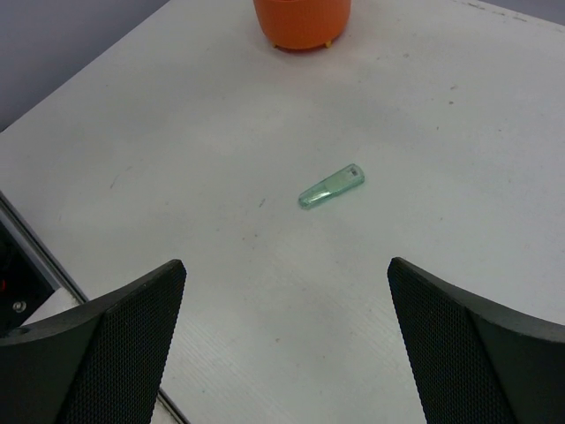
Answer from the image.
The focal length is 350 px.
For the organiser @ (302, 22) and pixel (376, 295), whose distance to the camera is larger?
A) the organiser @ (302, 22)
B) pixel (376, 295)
A) the organiser @ (302, 22)
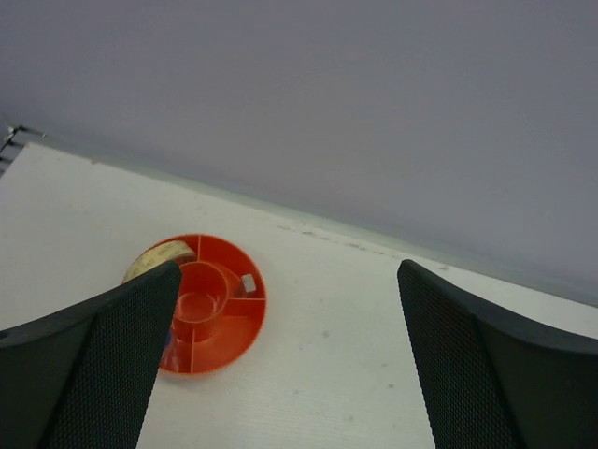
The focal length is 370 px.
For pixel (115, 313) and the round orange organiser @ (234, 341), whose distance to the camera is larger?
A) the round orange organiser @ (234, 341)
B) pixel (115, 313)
A) the round orange organiser @ (234, 341)
